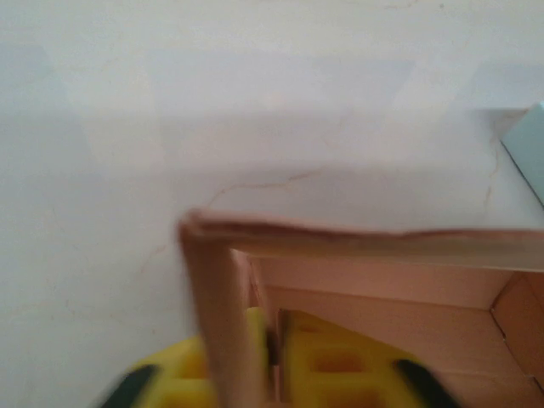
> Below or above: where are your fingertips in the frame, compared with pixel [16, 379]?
Above.
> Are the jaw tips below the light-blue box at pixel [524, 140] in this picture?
Yes.
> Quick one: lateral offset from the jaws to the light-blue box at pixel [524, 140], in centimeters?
Right: 18.8 cm.
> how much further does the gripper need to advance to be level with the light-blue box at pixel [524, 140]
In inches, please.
7.0 in.
